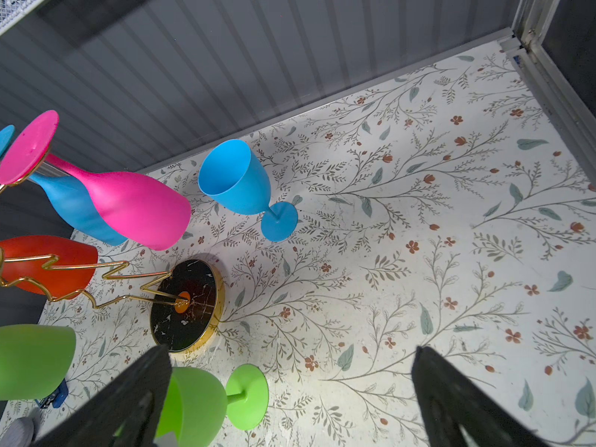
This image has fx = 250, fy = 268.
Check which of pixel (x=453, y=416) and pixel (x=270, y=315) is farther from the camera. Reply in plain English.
Pixel (x=270, y=315) sits farther back.
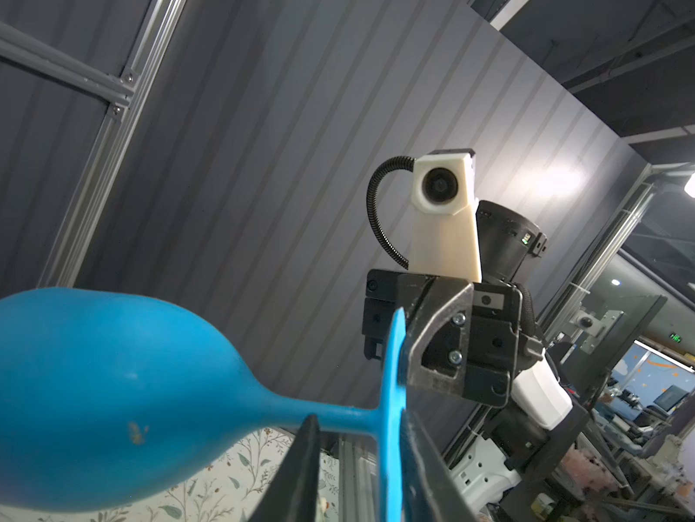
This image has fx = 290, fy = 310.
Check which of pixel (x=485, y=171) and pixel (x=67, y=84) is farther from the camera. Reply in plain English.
Pixel (x=485, y=171) sits farther back.
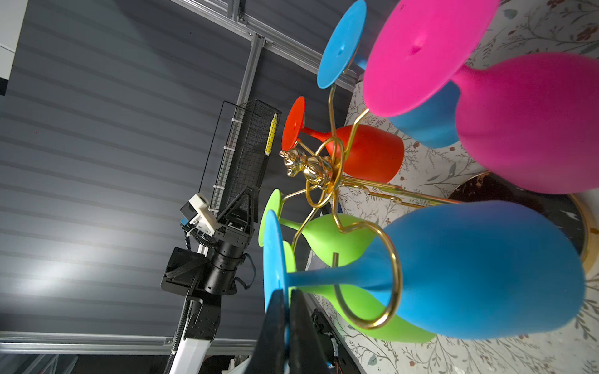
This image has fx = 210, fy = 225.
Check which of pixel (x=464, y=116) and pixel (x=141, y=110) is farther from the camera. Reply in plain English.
Pixel (x=141, y=110) sits farther back.
